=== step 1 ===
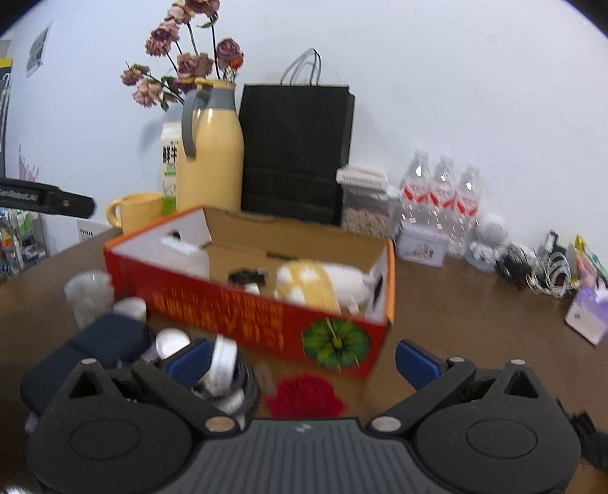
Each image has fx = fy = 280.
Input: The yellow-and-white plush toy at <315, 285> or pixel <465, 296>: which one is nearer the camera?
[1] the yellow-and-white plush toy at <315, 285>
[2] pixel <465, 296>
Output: [1]
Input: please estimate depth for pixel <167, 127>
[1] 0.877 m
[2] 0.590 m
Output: [2]
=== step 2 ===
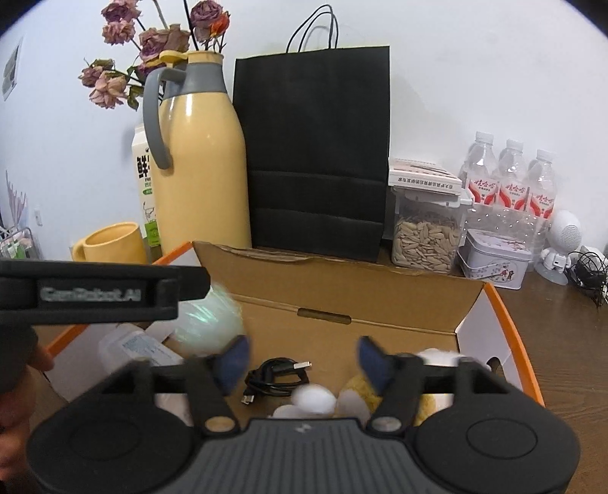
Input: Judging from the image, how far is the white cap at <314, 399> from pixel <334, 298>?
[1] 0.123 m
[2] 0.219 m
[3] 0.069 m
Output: [1]
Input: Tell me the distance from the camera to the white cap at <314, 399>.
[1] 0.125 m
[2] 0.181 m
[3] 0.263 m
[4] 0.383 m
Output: [2]
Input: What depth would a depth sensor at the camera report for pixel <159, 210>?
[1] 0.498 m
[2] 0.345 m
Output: [2]
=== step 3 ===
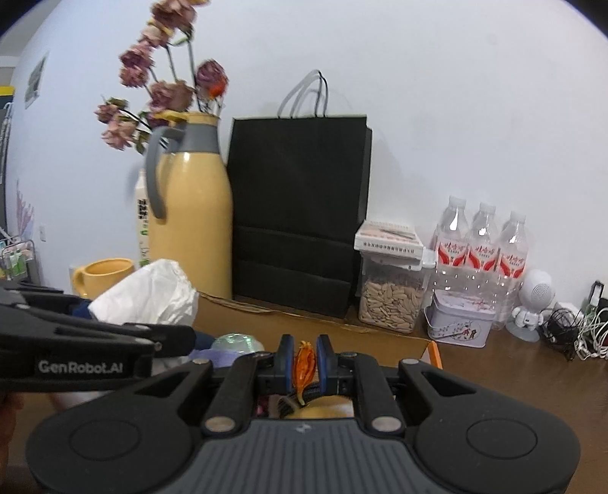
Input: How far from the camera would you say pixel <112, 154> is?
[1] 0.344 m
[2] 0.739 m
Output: [2]
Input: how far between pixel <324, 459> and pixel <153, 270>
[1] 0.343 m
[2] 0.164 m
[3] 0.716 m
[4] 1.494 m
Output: [2]
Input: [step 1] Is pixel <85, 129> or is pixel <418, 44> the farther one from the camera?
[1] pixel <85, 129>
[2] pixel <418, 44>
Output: [1]
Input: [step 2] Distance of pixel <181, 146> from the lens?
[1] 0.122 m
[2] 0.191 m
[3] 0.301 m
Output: [3]
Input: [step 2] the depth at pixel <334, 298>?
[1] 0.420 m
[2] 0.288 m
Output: [2]
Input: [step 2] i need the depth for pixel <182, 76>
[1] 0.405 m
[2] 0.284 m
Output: [2]
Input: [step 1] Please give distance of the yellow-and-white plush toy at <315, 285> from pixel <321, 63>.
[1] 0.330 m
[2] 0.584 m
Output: [2]
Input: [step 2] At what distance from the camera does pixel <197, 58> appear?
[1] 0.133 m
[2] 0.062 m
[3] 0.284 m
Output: [3]
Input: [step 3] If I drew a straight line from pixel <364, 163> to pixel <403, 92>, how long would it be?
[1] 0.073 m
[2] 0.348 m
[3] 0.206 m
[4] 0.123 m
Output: [3]
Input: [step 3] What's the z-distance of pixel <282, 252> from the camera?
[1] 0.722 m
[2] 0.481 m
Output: [2]
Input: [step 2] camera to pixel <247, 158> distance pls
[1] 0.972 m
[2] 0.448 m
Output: [2]
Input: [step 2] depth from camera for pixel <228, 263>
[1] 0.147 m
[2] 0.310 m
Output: [2]
